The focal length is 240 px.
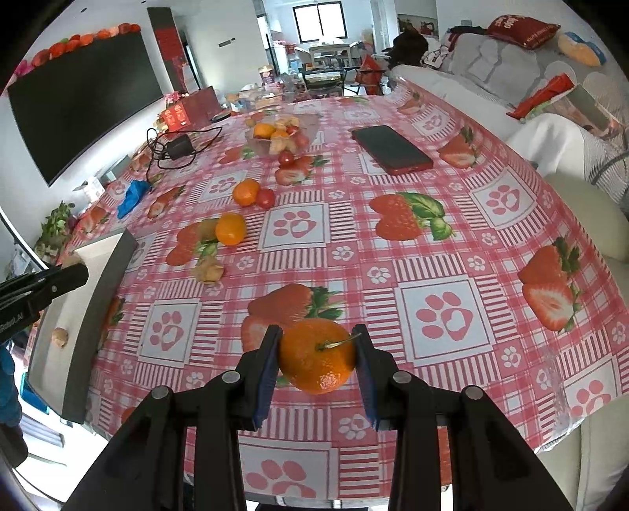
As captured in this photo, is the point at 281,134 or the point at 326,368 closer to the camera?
the point at 326,368

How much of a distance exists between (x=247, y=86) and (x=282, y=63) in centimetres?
436.0

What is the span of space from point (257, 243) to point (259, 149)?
0.650 feet

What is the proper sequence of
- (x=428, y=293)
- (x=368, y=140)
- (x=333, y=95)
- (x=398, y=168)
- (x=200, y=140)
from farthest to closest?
(x=333, y=95)
(x=200, y=140)
(x=368, y=140)
(x=398, y=168)
(x=428, y=293)

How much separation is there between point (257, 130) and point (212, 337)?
1.134 ft

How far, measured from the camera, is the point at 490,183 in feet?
0.778

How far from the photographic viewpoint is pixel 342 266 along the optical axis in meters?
0.217

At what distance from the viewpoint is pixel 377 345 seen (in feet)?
0.551

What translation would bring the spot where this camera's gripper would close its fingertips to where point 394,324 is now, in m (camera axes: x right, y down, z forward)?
(0.058, 0.006, 0.046)

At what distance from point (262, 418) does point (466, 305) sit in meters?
0.176

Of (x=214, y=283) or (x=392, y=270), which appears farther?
(x=214, y=283)

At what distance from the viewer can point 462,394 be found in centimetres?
6.4

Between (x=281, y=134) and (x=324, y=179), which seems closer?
(x=324, y=179)

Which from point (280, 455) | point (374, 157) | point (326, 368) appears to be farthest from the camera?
point (374, 157)

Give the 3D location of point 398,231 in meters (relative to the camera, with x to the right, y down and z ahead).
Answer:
(0.081, -0.037, 0.231)

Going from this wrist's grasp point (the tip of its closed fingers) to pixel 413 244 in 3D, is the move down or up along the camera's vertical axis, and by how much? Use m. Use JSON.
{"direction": "up", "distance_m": 0.059}

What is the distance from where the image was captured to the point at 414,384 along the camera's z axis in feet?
0.236

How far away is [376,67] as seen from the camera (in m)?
1.747

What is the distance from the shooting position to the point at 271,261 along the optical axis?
232 millimetres

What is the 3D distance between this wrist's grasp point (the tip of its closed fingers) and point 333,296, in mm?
72

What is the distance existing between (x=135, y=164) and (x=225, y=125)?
295mm

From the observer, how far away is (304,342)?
102 millimetres

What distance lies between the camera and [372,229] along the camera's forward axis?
0.238m

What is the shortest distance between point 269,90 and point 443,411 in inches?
50.45

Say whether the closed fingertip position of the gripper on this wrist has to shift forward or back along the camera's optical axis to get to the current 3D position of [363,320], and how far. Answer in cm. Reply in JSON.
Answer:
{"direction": "forward", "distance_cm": 5.3}

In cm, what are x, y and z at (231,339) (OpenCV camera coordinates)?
(-7.1, 5.9, 18.7)

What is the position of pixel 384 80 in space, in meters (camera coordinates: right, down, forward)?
(0.693, -1.934, 1.871)
